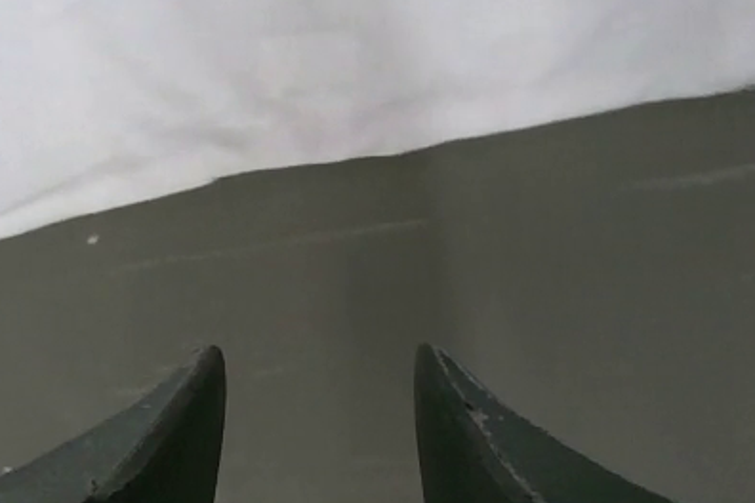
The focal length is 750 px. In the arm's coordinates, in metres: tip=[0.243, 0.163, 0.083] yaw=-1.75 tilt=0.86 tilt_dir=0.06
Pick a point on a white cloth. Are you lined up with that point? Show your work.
White cloth: at (18, 14)
Going straight down, the gripper lands at: (387, 319)
Error right in the image ≈ -0.120 m
Error up in the image ≈ 0.094 m
Image right, in the arm's axes = (cos(yaw), sin(yaw)) = (cos(-1.75), sin(-1.75)) = (-0.178, -0.984)
Image up, in the arm's axes = (-sin(yaw), cos(yaw)) = (0.984, -0.178)
Move = error right × image right + error up × image up = -0.120 × (-0.178, -0.984) + 0.094 × (0.984, -0.178) = (0.114, 0.101) m
New position = tip + move = (0.243, 0.163) + (0.114, 0.101) = (0.357, 0.264) m
Length of the move = √(0.114² + 0.101²) = 0.152 m
Lined up (within 0.02 m)? 0.152 ≥ 0.02, so no
